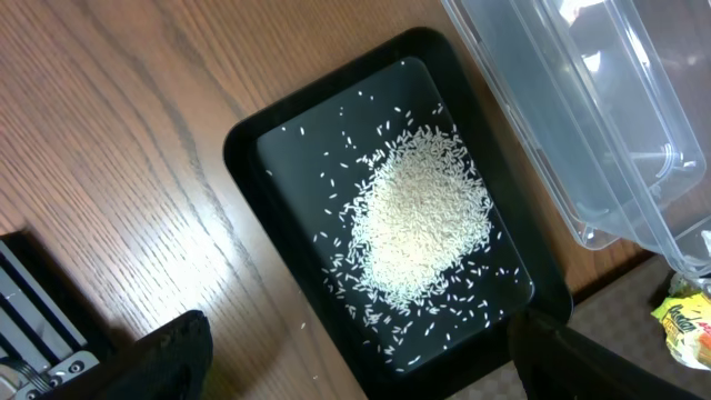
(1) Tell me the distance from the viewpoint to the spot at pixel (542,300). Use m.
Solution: Its depth is about 0.330 m.
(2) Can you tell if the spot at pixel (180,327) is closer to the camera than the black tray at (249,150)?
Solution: Yes.
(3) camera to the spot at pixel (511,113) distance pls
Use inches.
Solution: It's roughly 12.2 in from the lens.
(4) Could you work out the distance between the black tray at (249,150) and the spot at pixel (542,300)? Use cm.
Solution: My estimate is 29.3 cm.
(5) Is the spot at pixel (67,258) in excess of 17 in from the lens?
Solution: No.
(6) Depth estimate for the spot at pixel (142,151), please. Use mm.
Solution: The spot at pixel (142,151) sits about 290 mm away.
